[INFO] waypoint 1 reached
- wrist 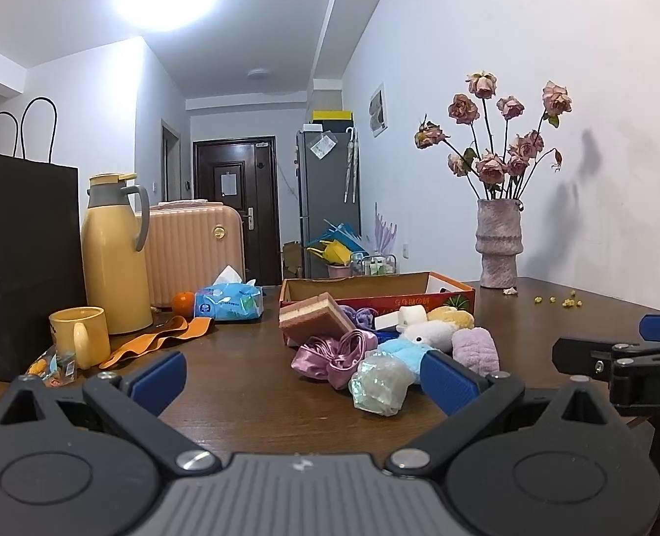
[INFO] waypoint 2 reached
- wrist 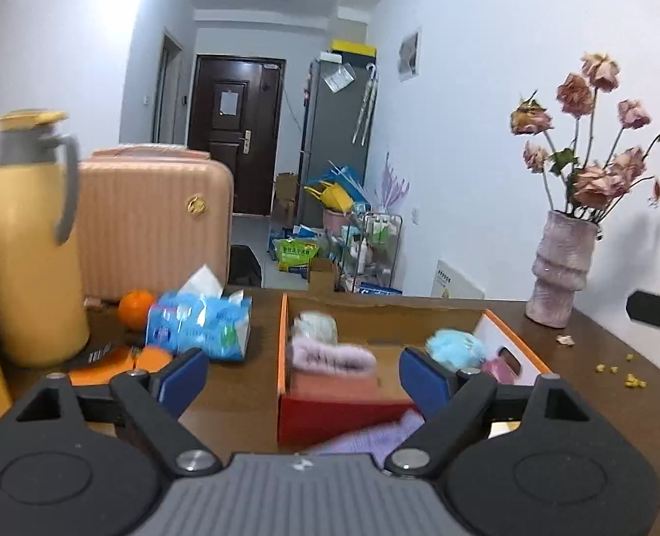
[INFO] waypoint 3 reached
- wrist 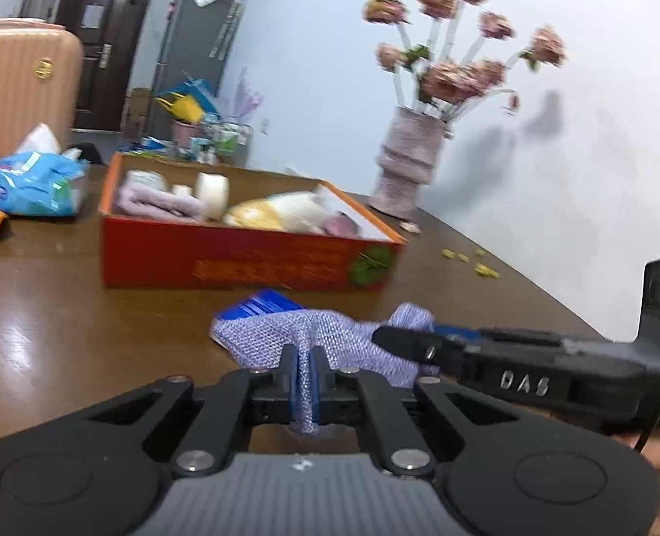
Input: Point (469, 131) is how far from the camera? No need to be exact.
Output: That's 876 millimetres.
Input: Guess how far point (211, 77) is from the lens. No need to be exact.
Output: It's roughly 2642 millimetres from the lens.
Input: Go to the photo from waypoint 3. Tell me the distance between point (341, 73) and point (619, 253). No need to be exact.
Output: It's about 1228 millimetres.
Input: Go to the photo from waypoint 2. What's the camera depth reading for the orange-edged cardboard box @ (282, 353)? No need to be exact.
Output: Roughly 374 millimetres.
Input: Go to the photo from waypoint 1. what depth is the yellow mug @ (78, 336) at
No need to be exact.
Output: About 405 millimetres from the camera.
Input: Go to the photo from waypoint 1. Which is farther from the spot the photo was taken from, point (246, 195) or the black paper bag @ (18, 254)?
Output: Point (246, 195) is the farther one.
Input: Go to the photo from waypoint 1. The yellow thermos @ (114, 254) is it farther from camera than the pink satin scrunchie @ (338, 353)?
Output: Yep.
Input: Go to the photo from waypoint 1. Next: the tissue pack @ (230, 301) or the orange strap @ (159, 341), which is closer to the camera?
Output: The orange strap sits closer.
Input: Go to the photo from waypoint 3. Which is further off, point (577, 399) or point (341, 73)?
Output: Point (341, 73) is deeper.
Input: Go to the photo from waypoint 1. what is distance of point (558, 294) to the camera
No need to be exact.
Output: The depth is 794 millimetres.
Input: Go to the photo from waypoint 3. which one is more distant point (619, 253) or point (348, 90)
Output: Point (348, 90).
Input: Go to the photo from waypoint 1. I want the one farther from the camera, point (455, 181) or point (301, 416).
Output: The farther one is point (455, 181).
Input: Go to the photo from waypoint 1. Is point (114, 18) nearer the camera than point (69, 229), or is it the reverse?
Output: Pretty sure it's point (69, 229).
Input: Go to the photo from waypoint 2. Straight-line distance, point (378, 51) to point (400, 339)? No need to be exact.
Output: Around 2990 millimetres, point to point.
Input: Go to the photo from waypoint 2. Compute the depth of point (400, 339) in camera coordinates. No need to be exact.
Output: The depth is 559 millimetres.
